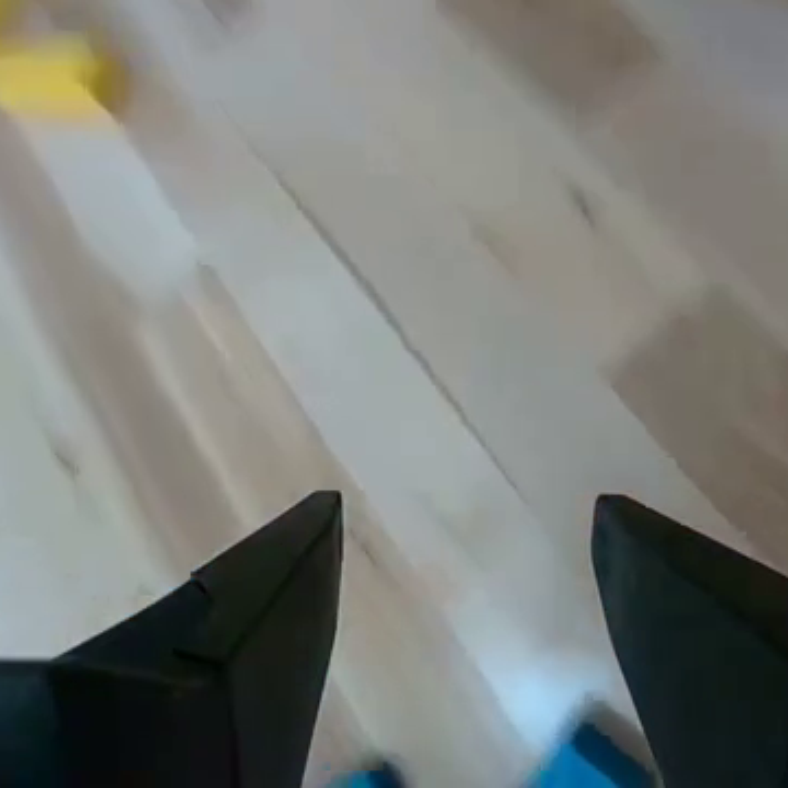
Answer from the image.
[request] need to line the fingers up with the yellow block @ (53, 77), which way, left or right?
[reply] left
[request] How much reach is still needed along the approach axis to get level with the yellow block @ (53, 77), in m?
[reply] 0.266 m
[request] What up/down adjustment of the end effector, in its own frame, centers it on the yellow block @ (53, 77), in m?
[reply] 0.086 m up
